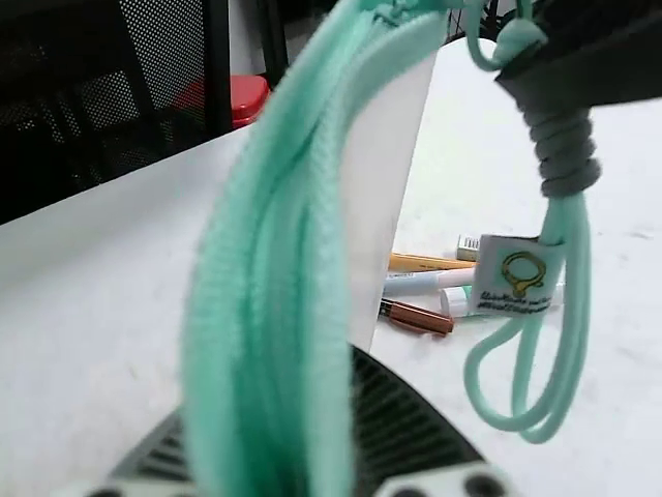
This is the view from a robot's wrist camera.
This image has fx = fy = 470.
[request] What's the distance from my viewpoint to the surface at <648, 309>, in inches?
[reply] Seen from the camera, the surface at <648, 309> lies at a depth of 11.9 inches.
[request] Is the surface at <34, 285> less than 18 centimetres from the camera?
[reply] no
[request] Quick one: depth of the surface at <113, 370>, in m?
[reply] The z-distance from the camera to the surface at <113, 370> is 0.295 metres.
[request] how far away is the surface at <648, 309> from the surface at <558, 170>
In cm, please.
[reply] The Euclidean distance from the surface at <558, 170> to the surface at <648, 309> measures 23.1 centimetres.
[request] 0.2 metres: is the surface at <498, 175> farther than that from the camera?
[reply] yes
